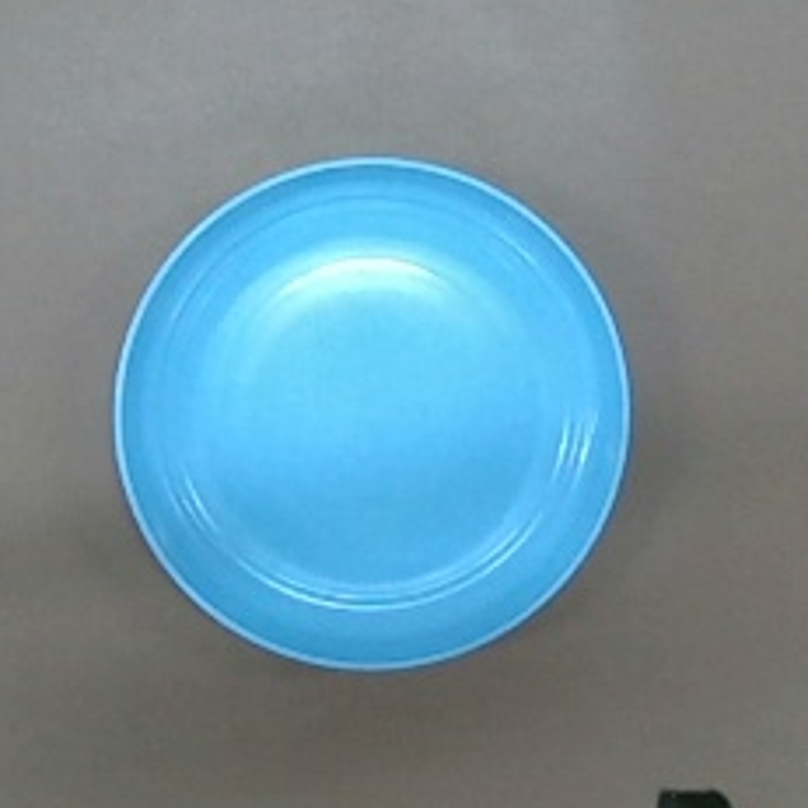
(1) Along the viewing direction, how far away is the blue plate near (x=372, y=372)?
Solution: 538mm.
(2) width check, the blue plate near (x=372, y=372) vs 100mm: is it wider
True or false?
Solution: True.
